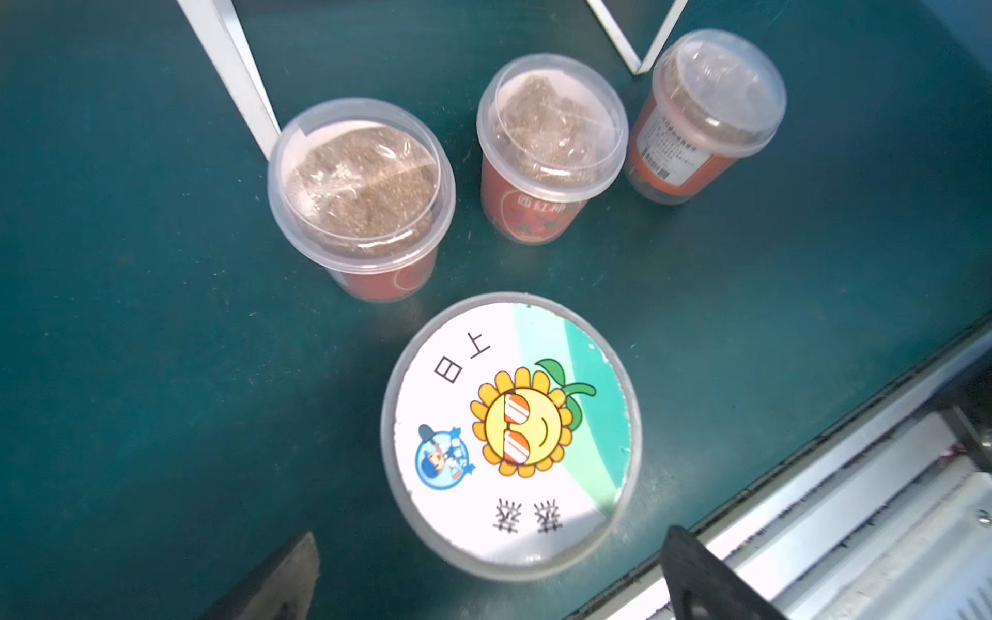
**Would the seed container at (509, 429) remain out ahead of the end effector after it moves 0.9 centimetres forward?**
yes

